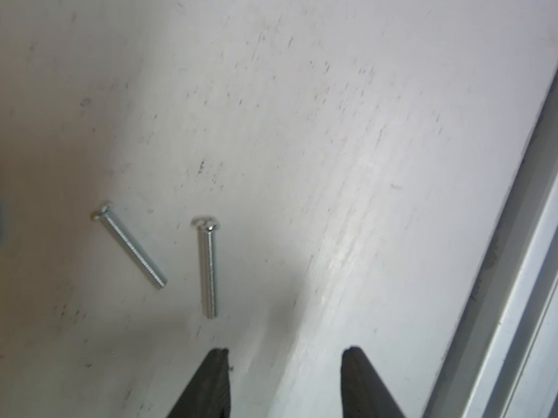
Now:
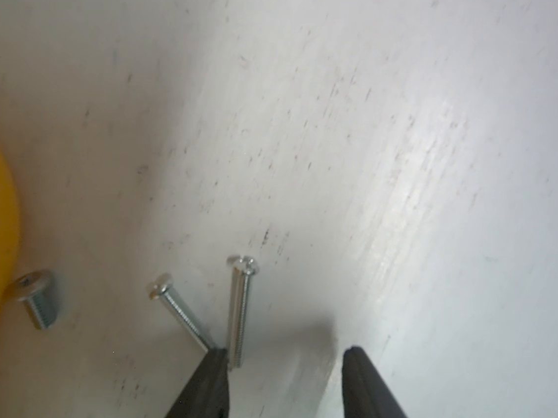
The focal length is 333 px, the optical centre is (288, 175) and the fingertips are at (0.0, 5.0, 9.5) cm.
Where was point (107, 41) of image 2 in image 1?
out of view
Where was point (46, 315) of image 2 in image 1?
out of view
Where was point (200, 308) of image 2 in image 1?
[141, 234]
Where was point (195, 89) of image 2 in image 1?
[137, 30]
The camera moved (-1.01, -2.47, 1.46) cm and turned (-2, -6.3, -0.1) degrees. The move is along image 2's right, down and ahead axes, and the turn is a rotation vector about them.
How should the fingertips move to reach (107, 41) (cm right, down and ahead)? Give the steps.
Same point in image 1: out of view, so can't triangulate
Depth by eye ≈ 9.5 cm
Right of the camera ≈ -5.2 cm
Down from the camera ≈ -3.6 cm
Offset = (right, down, depth) − fingertips = (-5.2, -3.6, 9.5) − (0.0, 5.0, 9.5) = (-5.2, -8.6, 0.0) cm
If I closed now, would that point be between the fingertips? no
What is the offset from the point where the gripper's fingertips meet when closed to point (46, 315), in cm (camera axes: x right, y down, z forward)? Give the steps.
Same point in image 1: out of view, so can't triangulate
Depth by eye ≈ 10.0 cm
Right of the camera ≈ -7.3 cm
Down from the camera ≈ 4.0 cm
Offset = (right, down, depth) − fingertips = (-7.3, 4.0, 10.0) − (0.0, 5.0, 9.5) = (-7.3, -1.0, 0.5) cm
If I closed now, would that point be between the fingertips? no
